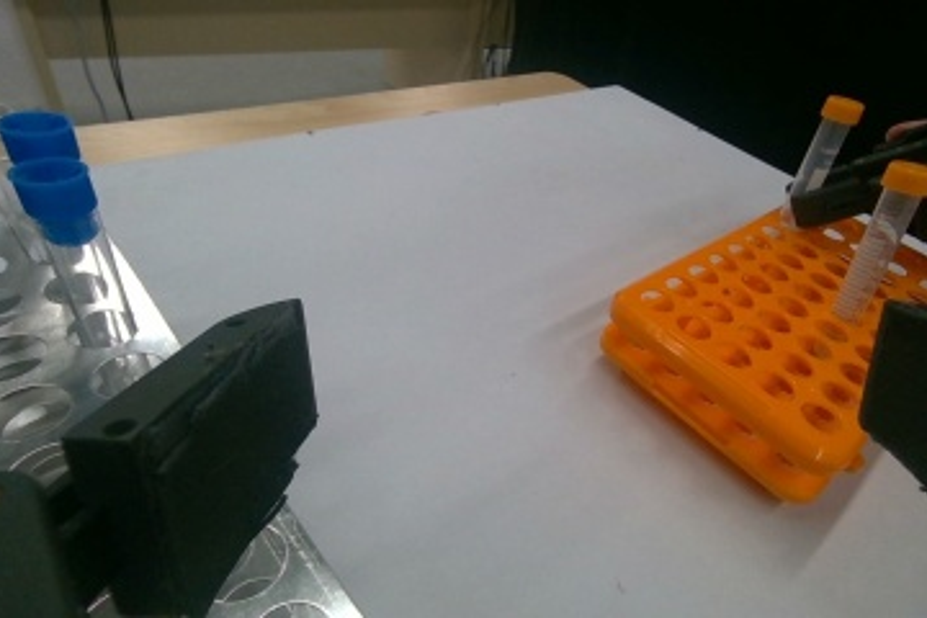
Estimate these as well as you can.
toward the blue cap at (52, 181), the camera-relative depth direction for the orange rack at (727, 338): closer
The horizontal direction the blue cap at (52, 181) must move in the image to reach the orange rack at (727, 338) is right.
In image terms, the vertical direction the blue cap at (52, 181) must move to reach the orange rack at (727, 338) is down.
